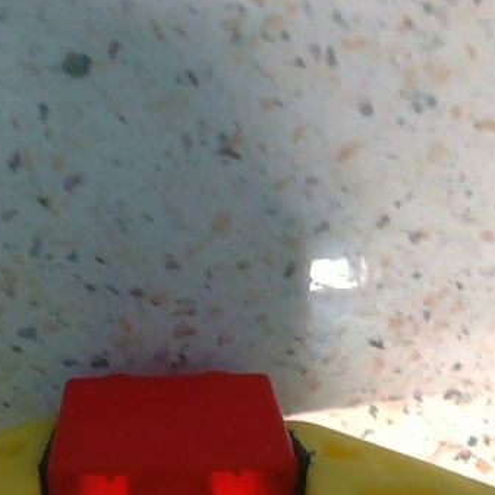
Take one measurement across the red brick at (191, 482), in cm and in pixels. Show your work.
True span ~ 3.3 cm
Opposite edges: (43, 482), (296, 482)
Apparent span = 296 - 43 = 253 px
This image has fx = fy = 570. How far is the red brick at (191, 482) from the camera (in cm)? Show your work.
Distance = focal length * true span / apparent span = 570 * 3.3 / 253 = 7.4 cm
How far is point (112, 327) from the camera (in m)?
0.092
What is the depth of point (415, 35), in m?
0.079
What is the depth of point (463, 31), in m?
0.080
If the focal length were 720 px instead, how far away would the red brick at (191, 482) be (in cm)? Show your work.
Distance = focal length * true span / apparent span = 720 * 3.3 / 253 = 9.4 cm
